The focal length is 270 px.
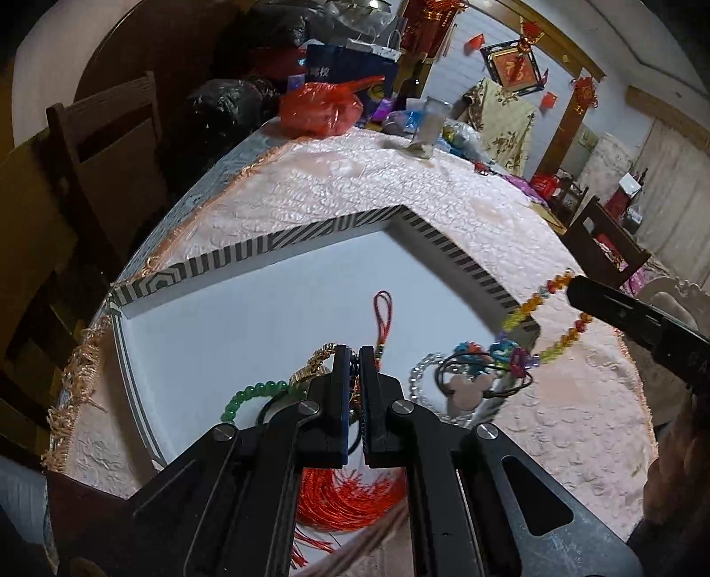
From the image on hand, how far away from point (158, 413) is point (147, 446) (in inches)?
1.79

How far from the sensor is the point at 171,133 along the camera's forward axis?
1.841ft

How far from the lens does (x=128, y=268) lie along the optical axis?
210 millimetres

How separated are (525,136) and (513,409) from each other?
3.344 meters

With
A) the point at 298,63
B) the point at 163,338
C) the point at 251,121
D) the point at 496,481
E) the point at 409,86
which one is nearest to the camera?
the point at 496,481

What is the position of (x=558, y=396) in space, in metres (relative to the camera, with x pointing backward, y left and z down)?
(-0.228, -0.236, 0.121)

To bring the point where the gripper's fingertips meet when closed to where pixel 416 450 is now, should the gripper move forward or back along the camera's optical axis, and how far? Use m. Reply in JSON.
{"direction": "back", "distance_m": 0.070}

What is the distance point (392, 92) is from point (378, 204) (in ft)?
2.218

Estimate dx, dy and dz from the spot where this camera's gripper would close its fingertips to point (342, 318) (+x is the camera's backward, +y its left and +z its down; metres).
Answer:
(-0.102, 0.007, -0.011)

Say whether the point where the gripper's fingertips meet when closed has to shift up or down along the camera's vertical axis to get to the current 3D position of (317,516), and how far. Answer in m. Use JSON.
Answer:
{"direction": "down", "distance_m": 0.094}

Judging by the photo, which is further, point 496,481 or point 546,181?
point 546,181

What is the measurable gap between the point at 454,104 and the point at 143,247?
304.5 centimetres

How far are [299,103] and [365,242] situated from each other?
0.445 m

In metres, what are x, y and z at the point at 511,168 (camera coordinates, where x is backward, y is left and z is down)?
(-2.532, -1.850, -1.403)

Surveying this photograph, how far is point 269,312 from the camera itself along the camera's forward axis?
21.7 cm

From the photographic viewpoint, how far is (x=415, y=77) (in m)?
0.722

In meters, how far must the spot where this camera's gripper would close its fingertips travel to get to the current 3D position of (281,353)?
0.084

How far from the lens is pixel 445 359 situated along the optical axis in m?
0.231

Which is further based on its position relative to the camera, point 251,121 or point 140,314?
point 251,121

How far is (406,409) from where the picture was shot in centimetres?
7.6

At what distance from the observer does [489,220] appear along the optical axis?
0.492 meters

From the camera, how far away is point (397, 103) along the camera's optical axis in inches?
31.04

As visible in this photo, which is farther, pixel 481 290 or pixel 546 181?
pixel 546 181

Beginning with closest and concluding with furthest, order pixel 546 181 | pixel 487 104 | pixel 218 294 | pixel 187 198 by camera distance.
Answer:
pixel 218 294
pixel 187 198
pixel 487 104
pixel 546 181

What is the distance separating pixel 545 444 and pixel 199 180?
554mm

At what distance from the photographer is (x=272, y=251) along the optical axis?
24.3 centimetres

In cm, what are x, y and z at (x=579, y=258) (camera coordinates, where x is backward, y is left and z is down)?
(-84.6, -96.2, -13.3)
